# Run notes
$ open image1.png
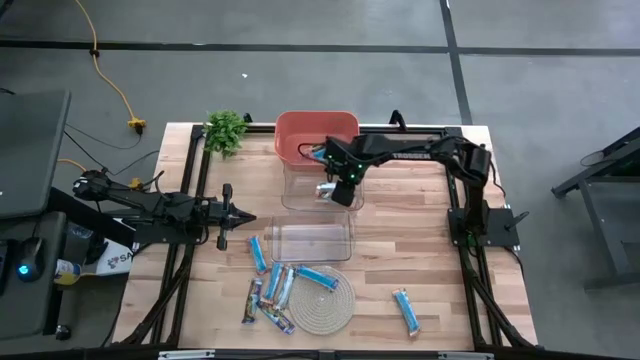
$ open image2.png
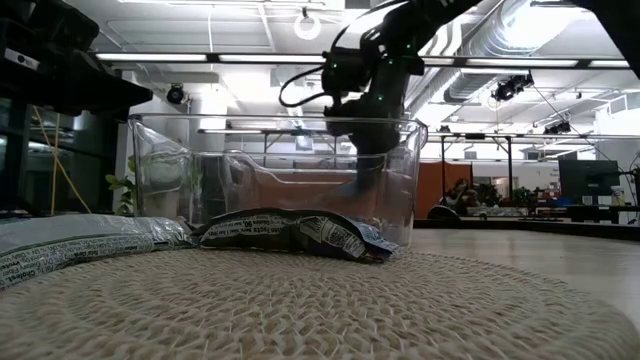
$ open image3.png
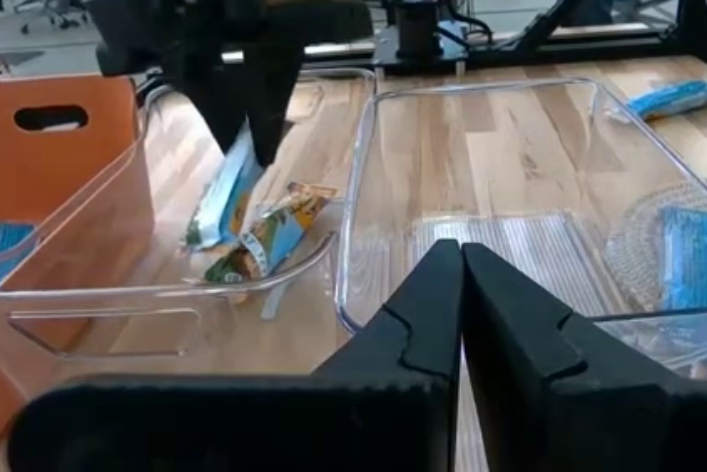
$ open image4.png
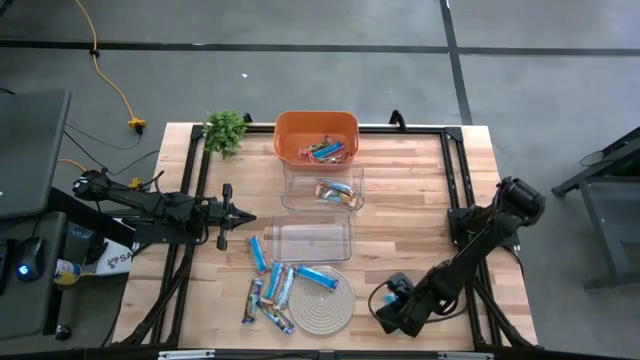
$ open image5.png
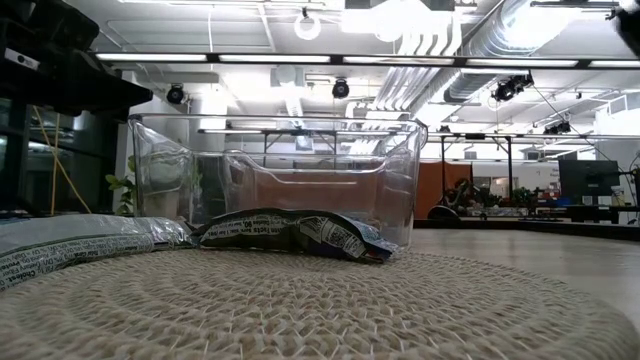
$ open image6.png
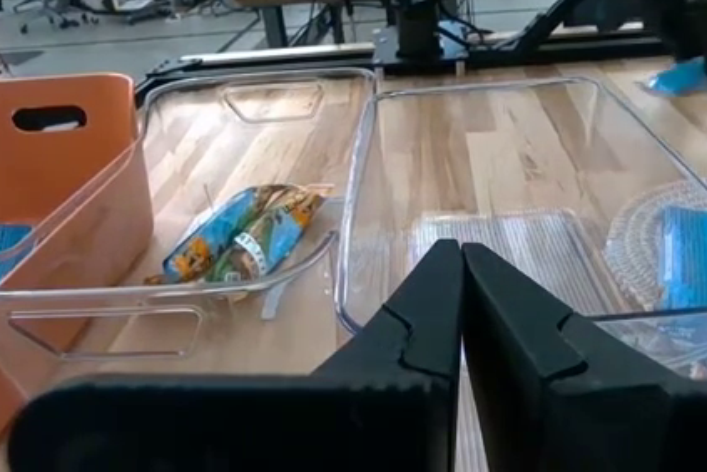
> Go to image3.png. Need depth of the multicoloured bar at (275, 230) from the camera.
about 37.7 centimetres
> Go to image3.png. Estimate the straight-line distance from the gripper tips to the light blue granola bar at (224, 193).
about 26.2 centimetres
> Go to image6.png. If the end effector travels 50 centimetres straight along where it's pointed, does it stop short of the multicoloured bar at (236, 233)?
no
